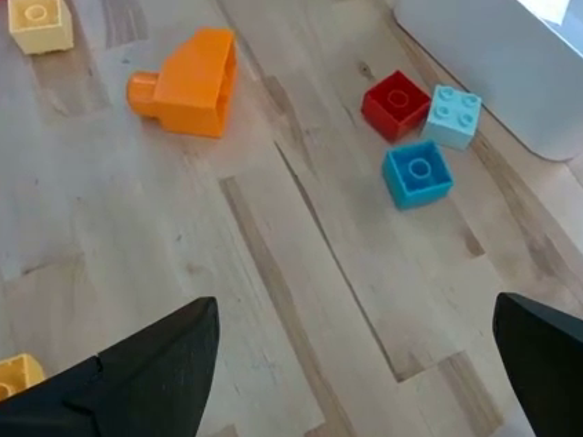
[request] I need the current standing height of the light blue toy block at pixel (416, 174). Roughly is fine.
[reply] 2 cm
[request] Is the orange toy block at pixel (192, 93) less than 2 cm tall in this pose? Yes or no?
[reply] no
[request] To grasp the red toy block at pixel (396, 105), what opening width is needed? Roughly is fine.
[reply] 4 cm
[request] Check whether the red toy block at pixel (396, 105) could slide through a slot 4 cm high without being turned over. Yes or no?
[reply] yes
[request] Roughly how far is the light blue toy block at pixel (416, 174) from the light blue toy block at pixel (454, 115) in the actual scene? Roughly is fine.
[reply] 5 cm
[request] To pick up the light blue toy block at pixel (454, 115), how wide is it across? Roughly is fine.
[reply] 3 cm
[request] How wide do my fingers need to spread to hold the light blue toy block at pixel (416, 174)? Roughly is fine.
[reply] 4 cm
